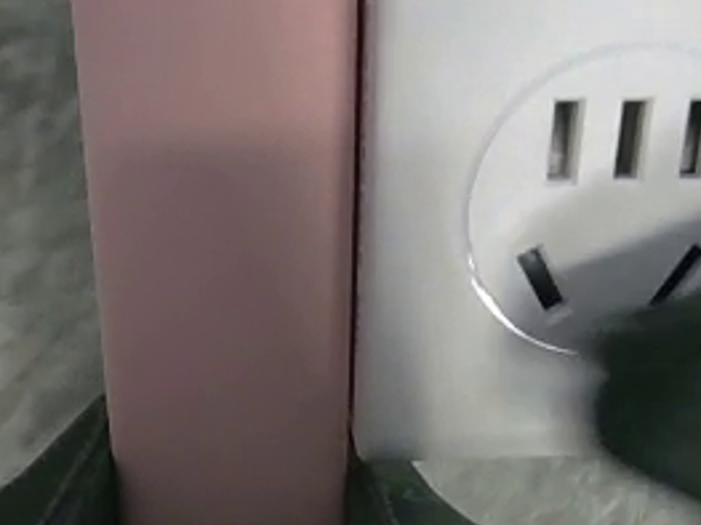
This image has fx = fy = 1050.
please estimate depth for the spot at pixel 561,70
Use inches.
3.7 in

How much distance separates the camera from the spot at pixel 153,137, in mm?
97 mm

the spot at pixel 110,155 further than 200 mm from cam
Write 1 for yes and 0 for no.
0

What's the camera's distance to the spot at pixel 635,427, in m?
0.095 m

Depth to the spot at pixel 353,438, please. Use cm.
11.3 cm

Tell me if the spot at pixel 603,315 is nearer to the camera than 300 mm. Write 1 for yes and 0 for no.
1

